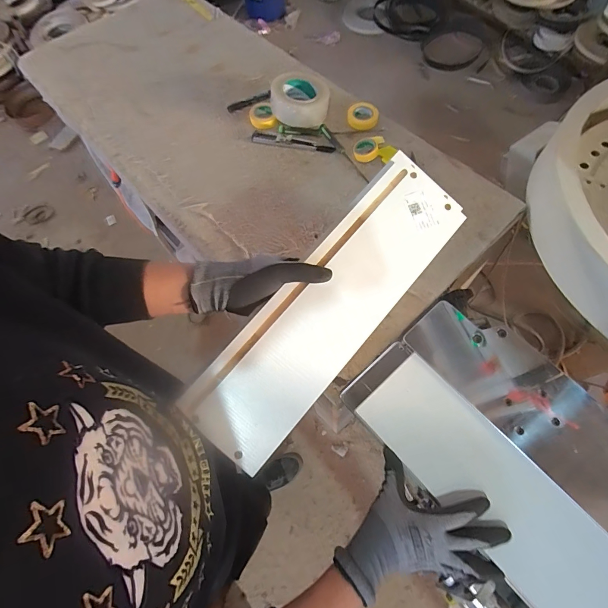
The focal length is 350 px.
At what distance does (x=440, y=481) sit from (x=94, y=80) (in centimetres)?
115.4

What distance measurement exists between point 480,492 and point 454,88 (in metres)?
2.206

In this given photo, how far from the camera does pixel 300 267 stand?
0.437m

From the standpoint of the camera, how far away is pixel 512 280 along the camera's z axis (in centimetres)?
143.5

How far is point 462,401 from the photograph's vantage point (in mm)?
495

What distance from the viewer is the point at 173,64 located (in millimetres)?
892

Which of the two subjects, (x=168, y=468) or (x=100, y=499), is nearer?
(x=100, y=499)

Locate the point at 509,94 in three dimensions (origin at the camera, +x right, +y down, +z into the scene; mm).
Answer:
(1265, -1283, 2083)

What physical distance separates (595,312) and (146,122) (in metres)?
0.963

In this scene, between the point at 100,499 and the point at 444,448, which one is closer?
the point at 100,499

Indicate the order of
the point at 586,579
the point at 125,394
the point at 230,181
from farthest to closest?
the point at 230,181 > the point at 586,579 > the point at 125,394

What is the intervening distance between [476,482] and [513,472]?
49mm

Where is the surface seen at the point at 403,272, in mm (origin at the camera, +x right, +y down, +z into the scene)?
(137, -43, 465)

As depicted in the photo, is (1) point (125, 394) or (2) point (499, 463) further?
(2) point (499, 463)

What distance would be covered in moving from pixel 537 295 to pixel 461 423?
1220 mm

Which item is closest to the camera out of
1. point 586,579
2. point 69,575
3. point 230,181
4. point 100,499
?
point 69,575

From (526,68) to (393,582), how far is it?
2.706 m

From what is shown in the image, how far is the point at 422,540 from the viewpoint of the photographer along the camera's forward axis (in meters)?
0.402

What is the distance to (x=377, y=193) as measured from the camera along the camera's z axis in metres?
0.478

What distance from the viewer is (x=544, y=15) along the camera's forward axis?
1.932 meters

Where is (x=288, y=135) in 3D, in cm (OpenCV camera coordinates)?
(-3.2, -36.3, 75.6)

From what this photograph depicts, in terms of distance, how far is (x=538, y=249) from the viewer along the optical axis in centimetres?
61.2

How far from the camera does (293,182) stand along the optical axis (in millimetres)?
719
